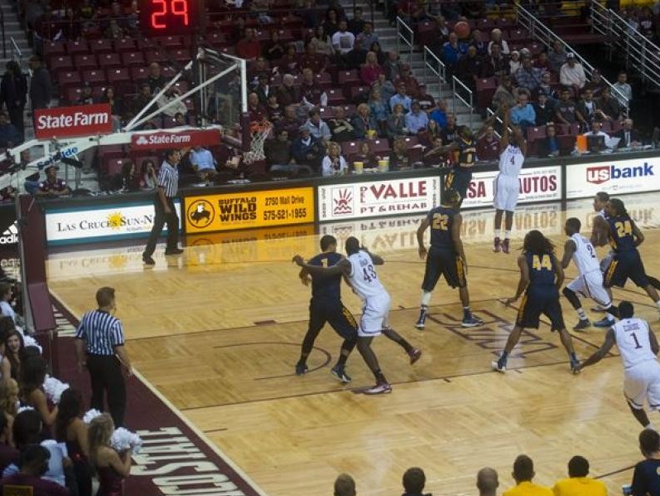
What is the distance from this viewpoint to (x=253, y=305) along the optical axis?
19874 millimetres

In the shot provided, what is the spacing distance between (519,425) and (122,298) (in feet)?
24.8

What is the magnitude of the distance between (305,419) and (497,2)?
62.0 ft

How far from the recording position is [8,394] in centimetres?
1139

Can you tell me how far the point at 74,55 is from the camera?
2789 cm

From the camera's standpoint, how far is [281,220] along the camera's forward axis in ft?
82.9

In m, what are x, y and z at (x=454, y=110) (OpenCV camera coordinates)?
(2.56, -2.83, 30.18)

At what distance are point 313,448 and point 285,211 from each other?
11.3 meters

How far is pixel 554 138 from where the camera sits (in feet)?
90.2

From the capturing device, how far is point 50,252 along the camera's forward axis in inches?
927

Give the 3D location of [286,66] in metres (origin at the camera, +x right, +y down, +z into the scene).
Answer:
(-0.85, -3.55, 28.75)

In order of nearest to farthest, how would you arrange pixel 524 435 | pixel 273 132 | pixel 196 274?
pixel 524 435 → pixel 196 274 → pixel 273 132

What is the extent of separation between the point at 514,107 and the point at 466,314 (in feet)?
35.5

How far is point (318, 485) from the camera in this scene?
1326 cm

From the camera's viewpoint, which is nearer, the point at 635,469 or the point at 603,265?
the point at 635,469

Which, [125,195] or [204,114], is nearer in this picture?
[204,114]

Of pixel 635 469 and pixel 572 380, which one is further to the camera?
pixel 572 380

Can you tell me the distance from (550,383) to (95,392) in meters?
5.08

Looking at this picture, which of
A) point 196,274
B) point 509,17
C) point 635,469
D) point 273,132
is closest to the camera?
point 635,469

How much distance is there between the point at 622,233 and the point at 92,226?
9.63m

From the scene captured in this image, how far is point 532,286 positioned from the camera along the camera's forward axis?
1619 cm

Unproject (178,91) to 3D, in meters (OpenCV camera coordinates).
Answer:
(-2.40, -2.47, 23.19)

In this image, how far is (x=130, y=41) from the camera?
93.1ft
